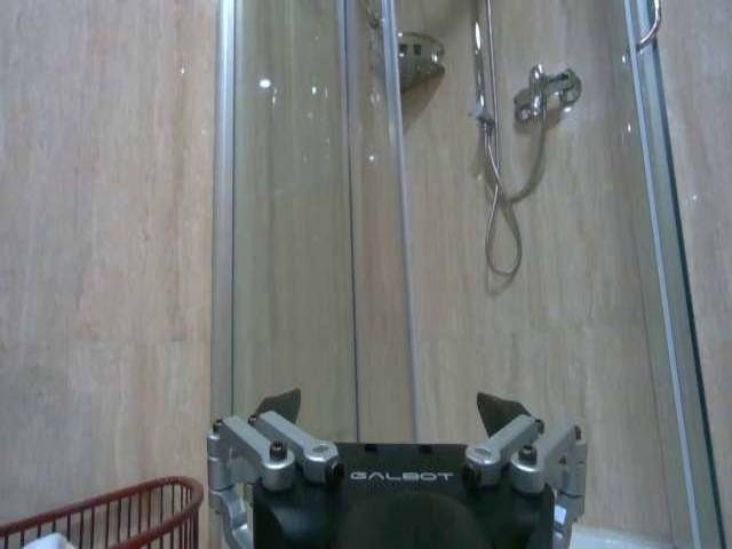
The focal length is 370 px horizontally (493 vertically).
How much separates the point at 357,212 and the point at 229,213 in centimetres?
34.5

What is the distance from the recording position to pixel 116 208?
0.680m

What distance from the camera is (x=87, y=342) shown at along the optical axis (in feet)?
2.037

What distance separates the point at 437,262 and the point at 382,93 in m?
0.821

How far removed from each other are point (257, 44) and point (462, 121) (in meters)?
0.846

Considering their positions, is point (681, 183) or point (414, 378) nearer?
point (414, 378)

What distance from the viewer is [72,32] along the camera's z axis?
25.85 inches

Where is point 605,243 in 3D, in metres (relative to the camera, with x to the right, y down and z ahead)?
(0.713, -0.080, 1.146)

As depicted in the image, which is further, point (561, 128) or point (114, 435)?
point (561, 128)

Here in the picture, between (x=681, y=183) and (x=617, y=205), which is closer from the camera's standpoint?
(x=681, y=183)

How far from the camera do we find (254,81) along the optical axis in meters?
0.847

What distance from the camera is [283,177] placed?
0.755 metres

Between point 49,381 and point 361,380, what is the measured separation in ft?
1.589

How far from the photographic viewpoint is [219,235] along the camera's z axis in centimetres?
81.7

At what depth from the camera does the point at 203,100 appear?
0.848 meters

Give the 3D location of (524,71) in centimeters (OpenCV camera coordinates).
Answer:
(54.0, -55.1, 133.3)

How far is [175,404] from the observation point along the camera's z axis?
72.2 cm

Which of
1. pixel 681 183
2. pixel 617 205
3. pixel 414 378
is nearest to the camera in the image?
pixel 414 378

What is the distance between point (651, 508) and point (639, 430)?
14.9 centimetres

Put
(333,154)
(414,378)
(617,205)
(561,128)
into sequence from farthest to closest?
(561,128) → (617,205) → (333,154) → (414,378)

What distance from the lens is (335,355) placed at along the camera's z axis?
63.3 cm

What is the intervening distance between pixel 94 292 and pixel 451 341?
1052mm

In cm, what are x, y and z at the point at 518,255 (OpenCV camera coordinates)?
(49.5, -5.6, 127.0)
